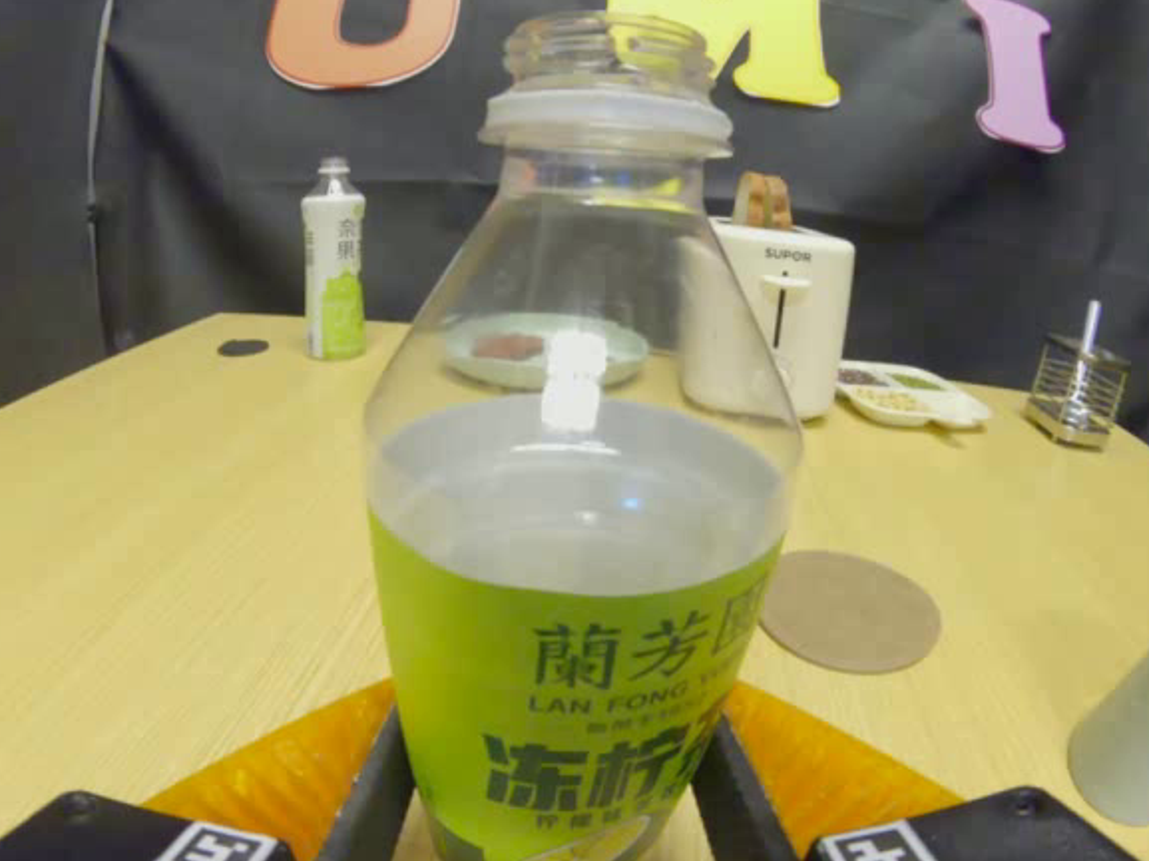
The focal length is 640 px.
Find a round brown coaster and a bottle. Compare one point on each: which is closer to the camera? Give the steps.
Round brown coaster: at (847, 610), depth ≈ 26.1 cm
Bottle: at (572, 491), depth ≈ 7.2 cm
Depths: 7.2 < 26.1
Closer: bottle
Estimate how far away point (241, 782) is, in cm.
8.3
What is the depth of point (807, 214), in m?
0.720
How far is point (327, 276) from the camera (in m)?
0.541
